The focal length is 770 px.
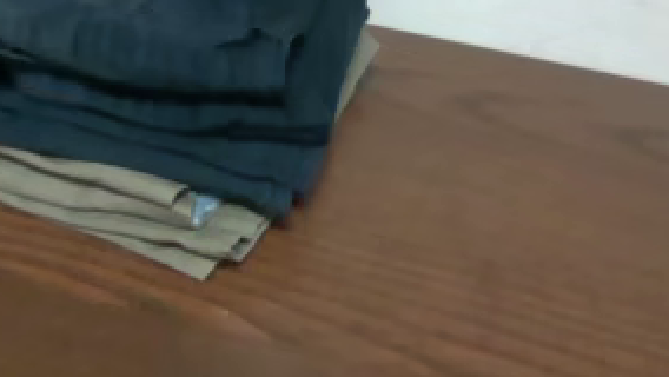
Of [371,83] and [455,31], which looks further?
[455,31]

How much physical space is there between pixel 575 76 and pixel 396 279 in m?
0.30

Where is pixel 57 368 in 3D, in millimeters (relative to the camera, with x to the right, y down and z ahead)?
(-106, 69, 294)

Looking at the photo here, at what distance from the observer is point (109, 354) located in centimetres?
30.4

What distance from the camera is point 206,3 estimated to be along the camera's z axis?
0.41 metres

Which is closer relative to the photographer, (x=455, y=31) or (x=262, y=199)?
(x=262, y=199)

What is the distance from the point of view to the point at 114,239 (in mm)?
353

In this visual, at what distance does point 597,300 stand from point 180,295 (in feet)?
0.66

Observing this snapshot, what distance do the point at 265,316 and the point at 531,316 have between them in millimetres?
126

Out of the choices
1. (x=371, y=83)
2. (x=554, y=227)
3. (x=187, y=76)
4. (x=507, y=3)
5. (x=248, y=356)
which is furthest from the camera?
(x=507, y=3)

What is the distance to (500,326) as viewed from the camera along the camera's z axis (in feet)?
1.18

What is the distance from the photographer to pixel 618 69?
0.60m

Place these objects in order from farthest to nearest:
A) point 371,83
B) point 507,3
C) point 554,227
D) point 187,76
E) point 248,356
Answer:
point 507,3
point 371,83
point 554,227
point 187,76
point 248,356

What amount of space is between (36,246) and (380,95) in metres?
0.25

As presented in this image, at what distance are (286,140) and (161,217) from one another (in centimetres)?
7.3

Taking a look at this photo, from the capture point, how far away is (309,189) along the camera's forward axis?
0.42 metres

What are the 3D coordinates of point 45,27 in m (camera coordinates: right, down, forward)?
(-0.133, -0.074, 0.344)

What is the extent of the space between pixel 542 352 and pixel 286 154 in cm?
15.0

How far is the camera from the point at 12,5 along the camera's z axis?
0.34 meters

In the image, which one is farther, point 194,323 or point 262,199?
point 262,199

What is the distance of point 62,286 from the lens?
1.074 ft

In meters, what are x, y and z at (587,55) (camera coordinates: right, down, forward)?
(0.197, -0.105, 0.598)

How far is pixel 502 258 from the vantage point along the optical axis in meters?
0.40
